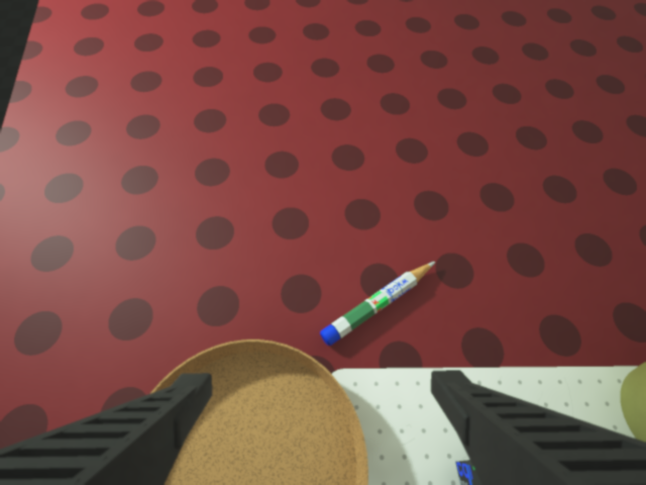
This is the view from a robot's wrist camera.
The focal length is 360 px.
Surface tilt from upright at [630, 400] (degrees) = 14
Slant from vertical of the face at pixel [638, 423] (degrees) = 14
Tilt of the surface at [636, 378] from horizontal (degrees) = 76
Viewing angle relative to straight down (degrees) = 27
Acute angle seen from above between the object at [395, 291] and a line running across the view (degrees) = 35
